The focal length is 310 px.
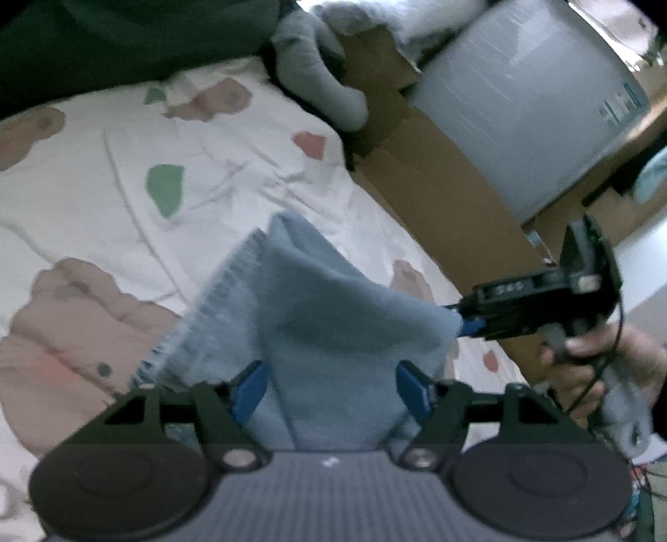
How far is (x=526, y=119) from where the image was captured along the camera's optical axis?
603 mm

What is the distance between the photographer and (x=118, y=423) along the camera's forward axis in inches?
2.66

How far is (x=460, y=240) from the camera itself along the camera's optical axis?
728mm

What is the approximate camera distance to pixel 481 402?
0.084m

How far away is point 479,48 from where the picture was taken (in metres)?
0.560

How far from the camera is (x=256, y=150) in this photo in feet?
1.378

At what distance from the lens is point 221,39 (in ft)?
1.264

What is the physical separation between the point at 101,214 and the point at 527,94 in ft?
3.086

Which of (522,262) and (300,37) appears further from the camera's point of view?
(522,262)

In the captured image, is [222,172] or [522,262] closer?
[222,172]

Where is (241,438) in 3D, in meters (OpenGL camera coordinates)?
(-0.022, -0.036, -0.066)

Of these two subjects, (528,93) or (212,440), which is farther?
(528,93)

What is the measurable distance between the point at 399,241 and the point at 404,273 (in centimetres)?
8.8

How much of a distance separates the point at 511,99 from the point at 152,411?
936mm

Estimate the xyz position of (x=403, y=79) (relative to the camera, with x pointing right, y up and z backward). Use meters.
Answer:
(0.166, 0.496, -0.585)

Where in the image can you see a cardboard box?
(434, 175)

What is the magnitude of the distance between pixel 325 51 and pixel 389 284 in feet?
1.819

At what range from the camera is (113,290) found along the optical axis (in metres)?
0.201
